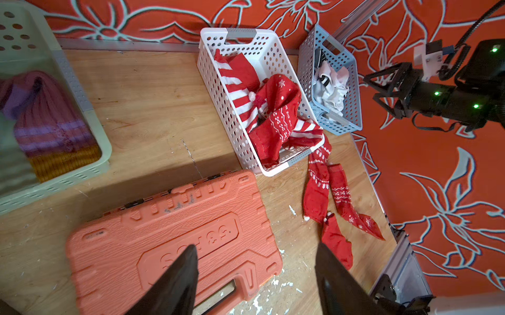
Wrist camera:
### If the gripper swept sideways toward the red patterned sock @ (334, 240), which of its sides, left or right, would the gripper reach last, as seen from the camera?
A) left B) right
B)

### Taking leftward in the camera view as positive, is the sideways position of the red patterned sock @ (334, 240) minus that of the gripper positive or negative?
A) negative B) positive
A)

